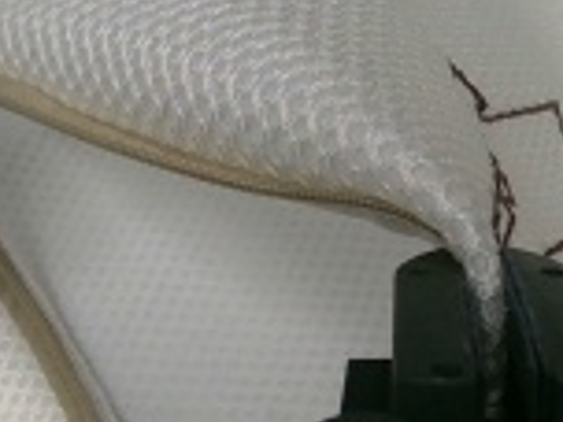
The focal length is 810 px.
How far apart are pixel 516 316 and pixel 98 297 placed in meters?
0.120

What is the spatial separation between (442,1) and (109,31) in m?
0.100

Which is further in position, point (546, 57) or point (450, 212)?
point (546, 57)

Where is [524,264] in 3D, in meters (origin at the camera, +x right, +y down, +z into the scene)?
(0.032, 0.007, 0.103)

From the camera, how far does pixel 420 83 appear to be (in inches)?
5.70

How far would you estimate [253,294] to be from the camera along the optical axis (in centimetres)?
17.6

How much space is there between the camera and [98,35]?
5.78 inches

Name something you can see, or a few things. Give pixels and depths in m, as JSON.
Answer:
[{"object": "open zipper", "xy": [1, 272], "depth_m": 0.188}]

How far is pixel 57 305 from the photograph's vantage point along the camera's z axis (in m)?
0.188

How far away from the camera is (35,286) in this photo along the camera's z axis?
18.9 cm

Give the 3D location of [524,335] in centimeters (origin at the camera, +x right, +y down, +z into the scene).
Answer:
(2.6, 1.3, 8.3)

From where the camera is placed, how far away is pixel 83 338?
0.606 feet

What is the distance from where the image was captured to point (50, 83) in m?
0.159

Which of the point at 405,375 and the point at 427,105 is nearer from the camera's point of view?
the point at 405,375

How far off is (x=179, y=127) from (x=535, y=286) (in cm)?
7.0

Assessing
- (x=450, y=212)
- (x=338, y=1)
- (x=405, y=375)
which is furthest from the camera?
(x=338, y=1)

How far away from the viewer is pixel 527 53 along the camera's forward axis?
0.707 ft

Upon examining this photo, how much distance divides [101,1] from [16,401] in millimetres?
84
